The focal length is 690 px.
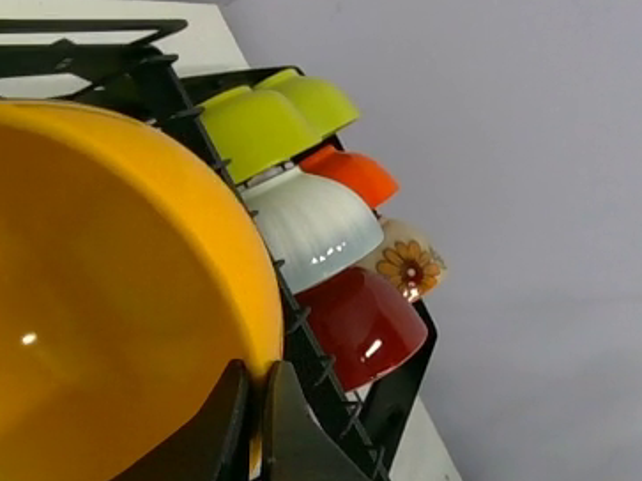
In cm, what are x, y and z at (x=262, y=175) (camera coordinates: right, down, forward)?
(-3.6, -3.9, 42.8)

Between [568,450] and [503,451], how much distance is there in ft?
0.244

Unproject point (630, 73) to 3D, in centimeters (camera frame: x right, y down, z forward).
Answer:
(29.2, -15.7, 67.9)

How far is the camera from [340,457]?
0.296 ft

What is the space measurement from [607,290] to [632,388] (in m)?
0.118

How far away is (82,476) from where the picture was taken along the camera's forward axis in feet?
0.573

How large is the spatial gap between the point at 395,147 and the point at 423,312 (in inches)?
7.59

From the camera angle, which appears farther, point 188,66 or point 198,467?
point 188,66

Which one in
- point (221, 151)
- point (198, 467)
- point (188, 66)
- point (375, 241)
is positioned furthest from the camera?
point (188, 66)

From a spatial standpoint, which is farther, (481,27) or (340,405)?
(481,27)

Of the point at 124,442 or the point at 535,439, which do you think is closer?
the point at 124,442

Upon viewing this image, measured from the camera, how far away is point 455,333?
801 mm

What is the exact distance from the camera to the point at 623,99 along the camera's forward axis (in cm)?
68.6

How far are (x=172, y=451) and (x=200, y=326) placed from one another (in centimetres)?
8.0

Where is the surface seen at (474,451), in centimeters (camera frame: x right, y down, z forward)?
(18.8, 25.9, 83.8)

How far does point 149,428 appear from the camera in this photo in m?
0.179

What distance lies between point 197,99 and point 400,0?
1.134 ft

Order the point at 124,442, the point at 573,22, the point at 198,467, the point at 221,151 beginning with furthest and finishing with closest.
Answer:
the point at 573,22, the point at 221,151, the point at 124,442, the point at 198,467

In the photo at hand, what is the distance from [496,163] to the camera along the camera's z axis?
73.4 centimetres

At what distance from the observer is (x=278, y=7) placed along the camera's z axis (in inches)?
29.56

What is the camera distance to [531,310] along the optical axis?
30.26 inches

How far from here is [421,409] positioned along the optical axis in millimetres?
774

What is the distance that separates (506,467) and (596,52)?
0.480 meters
